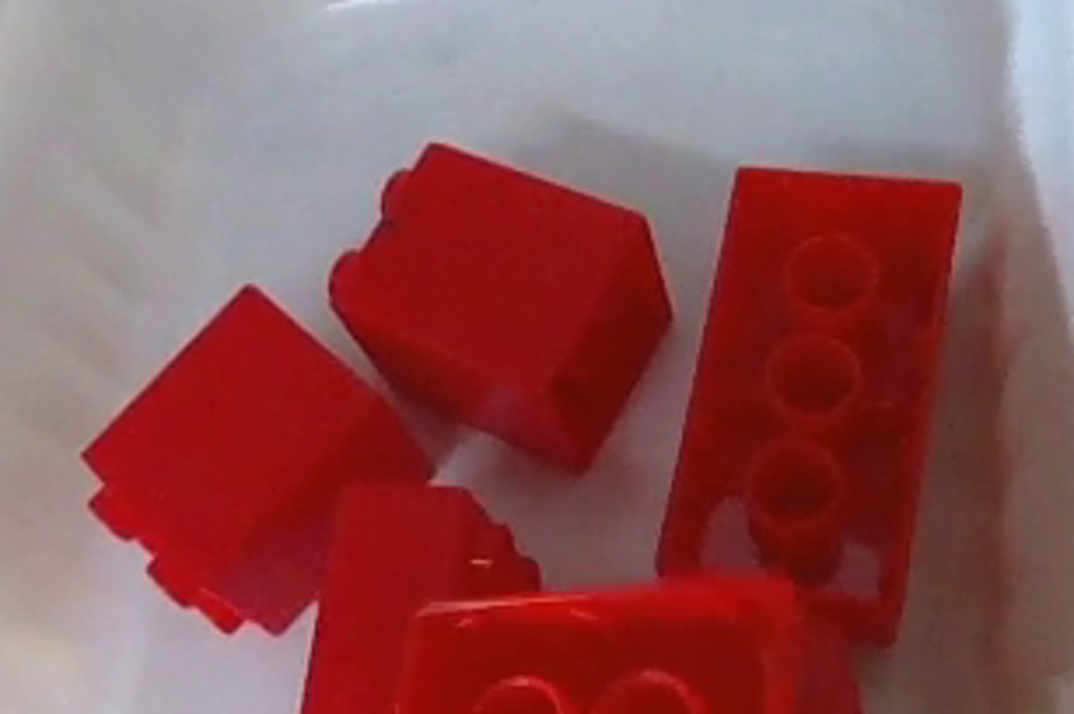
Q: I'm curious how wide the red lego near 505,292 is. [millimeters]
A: around 46 mm
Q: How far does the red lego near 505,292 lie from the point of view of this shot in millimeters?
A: around 199 mm
